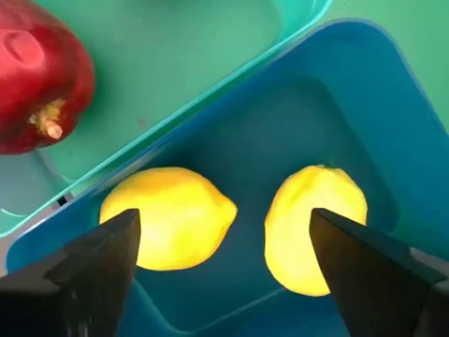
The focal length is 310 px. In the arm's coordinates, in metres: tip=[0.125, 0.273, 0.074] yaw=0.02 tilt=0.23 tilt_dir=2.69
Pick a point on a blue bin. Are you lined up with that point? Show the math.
Blue bin: pixel (331, 109)
Where the gripper would land: (247, 167)
Gap right in the picture ≈ 0.045 m
Gap up in the picture ≈ 0.035 m
Picture right, in the arm's axes = (cos(yaw), sin(yaw)) = (cos(0.02), sin(0.02)) = (1.000, 0.020)
Picture up, in the arm's axes = (-sin(yaw), cos(yaw)) = (-0.020, 1.000)
Move = gap right · picture right + gap up · picture up = 0.045 · (1.000, 0.020) + 0.035 · (-0.020, 1.000) = (0.044, 0.036) m
Goal = tip + move = (0.125, 0.273) + (0.044, 0.036) = (0.169, 0.309) m
Distance to move = √(0.044² + 0.036²) = 0.057 m
Lined up (within 0.02 m)? 0.057 ≥ 0.02, so no
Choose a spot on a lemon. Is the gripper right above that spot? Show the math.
Lemon: pixel (186, 211)
Where the gripper would land: (247, 167)
Gap right in the picture ≈ -0.025 m
Gap up in the picture ≈ -0.009 m
Picture right, in the arm's axes = (cos(yaw), sin(yaw)) = (cos(0.02), sin(0.02)) = (1.000, 0.020)
Picture up, in the arm's axes = (-sin(yaw), cos(yaw)) = (-0.020, 1.000)
Move = gap right · picture right + gap up · picture up = -0.025 · (1.000, 0.020) + (-0.009) · (-0.020, 1.000) = (-0.025, -0.009) m
Goal = tip + move = (0.125, 0.273) + (-0.025, -0.009) = (0.100, 0.264) m
Distance to move = √((-0.025)² + (-0.009)²) = 0.027 m
Lined up (within 0.02 m)? 0.027 ≥ 0.02, so no
